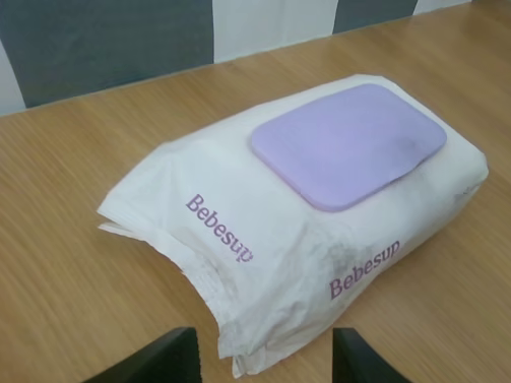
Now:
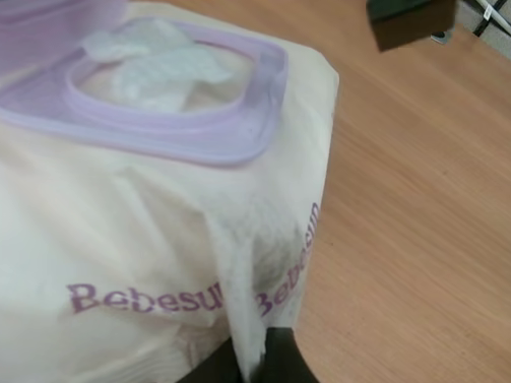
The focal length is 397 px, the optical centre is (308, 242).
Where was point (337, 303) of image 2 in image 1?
[466, 310]
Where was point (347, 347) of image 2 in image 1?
[469, 345]
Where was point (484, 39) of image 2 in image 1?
out of view
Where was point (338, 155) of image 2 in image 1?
[484, 197]
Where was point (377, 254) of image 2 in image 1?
[507, 281]
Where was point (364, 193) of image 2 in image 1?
[503, 230]
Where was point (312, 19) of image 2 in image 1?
[477, 81]
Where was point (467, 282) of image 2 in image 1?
out of view
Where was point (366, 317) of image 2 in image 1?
[489, 327]
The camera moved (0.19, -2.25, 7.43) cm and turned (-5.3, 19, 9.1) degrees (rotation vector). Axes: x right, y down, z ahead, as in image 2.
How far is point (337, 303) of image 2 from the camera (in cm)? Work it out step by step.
Match in image 1: (466, 310)
Lens distortion: small
With the camera's turn undone = (466, 310) rotated by (5.3, -19, -9.1) degrees = (332, 255)
Shift in y = 255 − 303 = -48 px
Pixels from centre = 255 − 242 = 13 px
Depth = (focal length × move down − pixels from centre × move ahead) ÷ shift = (397 × (-2.25) − 13 × 7.43) ÷ (-48) = (-893.25 − 96.59) ÷ (-48) = -989.84 ÷ (-48) = 20.6 cm
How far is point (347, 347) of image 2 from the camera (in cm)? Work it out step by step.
Match in image 1: (469, 345)
Lens distortion: small
With the camera's turn undone = (469, 345) rotated by (5.3, -19, -9.1) degrees = (338, 286)
Shift in y = 286 − 347 = -61 px
Pixels from centre = 286 − 242 = 44 px
Depth = (focal length × move down − pixels from centre × move ahead) ÷ shift = (397 × (-2.25) − 44 × 7.43) ÷ (-61) = (-893.25 − 326.92) ÷ (-61) = -1220.17 ÷ (-61) = 20.0 cm
